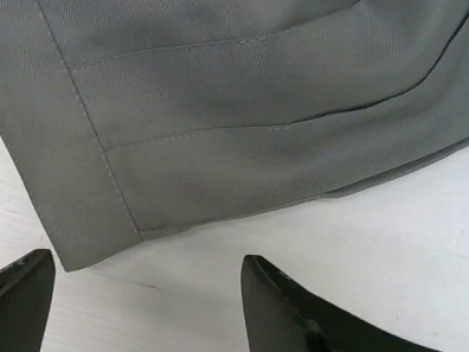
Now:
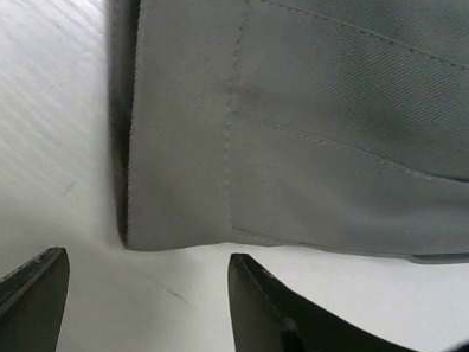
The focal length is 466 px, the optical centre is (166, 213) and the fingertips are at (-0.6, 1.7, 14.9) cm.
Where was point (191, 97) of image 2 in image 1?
[65, 156]
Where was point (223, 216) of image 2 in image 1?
[128, 224]
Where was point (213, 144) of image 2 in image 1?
[98, 177]
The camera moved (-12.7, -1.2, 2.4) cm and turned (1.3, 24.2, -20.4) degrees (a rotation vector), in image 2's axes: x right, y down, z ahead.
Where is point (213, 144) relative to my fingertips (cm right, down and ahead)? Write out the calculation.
In image 1: (98, 177)
Lens distortion: small
Without the rotation = (98, 177) rotated by (-1.3, -24.2, 20.4) degrees = (-106, 119)
Disparity in x = -106 − 213 = -319 px
Pixels from centre = -106 − 166 = -272 px
Depth = (focal length × move right − pixels from centre × move ahead) ÷ disparity = (466 × (-12.7) − (-272) × 2.4) ÷ (-319) = (-5918.2 − (-652.8)) ÷ (-319) = -5265.4 ÷ (-319) = 16.5 cm
Right of the camera = (x − centre x) × depth ÷ focal length = (213 − 166) × 16.5 ÷ 466 = 1.7 cm
Down from the camera = (y − centre y) × depth ÷ focal length = (144 − 213) × 16.5 ÷ 466 = -2.4 cm
Offset = (right, down, depth) − fingertips = (1.7, -2.4, 16.5) − (-0.6, 1.7, 14.9) = (2.3, -4.1, 1.6) cm
Is that point where the fingertips would close? no
